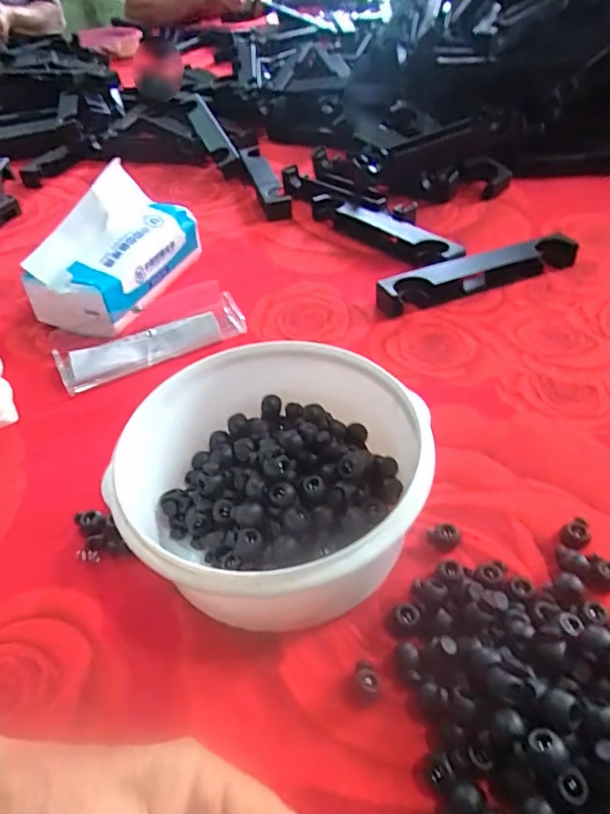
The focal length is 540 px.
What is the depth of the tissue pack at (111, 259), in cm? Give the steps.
Edge pixels: (169, 203), (58, 329)
True size ≈ 16.0 cm
Apparent size = √((169 − 58)² + (329 − 203)²) = 168 px
Distance = focal length × true size ÷ apparent size = 540 × 16.0 ÷ 168 = 51.4 cm
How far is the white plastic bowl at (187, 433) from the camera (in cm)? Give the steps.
Edge pixels: (100, 483), (432, 483)
True size ≈ 18.6 cm
Apparent size = 432 − 100 = 332 px
Distance = focal length × true size ÷ apparent size = 540 × 18.6 ÷ 332 = 30.3 cm
